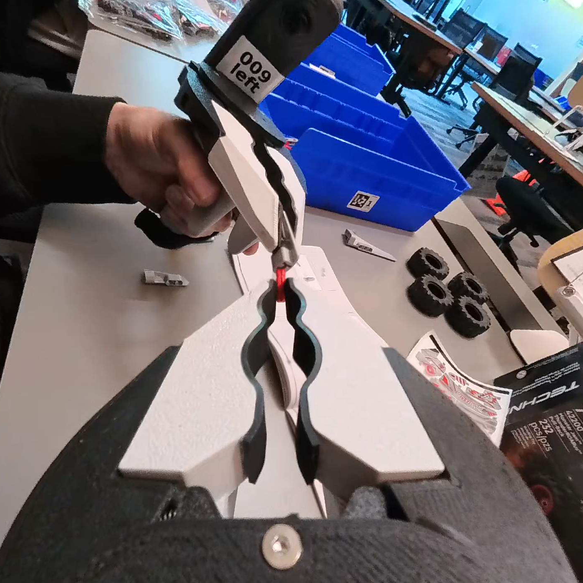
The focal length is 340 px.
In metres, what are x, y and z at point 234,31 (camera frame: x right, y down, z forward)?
(-0.036, -0.163, 0.224)

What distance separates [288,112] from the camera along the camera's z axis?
0.55m

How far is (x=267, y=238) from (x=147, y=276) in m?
0.17

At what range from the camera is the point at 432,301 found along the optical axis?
1.401 feet

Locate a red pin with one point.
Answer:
[280, 286]

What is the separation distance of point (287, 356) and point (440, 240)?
448 millimetres

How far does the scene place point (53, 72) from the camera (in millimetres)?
1054

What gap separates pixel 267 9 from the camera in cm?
21.2

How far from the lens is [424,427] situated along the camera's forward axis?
7.1 cm

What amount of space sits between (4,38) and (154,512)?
1339mm

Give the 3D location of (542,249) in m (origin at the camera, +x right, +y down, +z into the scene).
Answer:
(2.331, -0.363, 3.232)

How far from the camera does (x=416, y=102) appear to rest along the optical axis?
4788 mm

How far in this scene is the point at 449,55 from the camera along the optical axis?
3204 mm

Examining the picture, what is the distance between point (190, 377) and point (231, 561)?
44mm

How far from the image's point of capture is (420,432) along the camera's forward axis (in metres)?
0.07
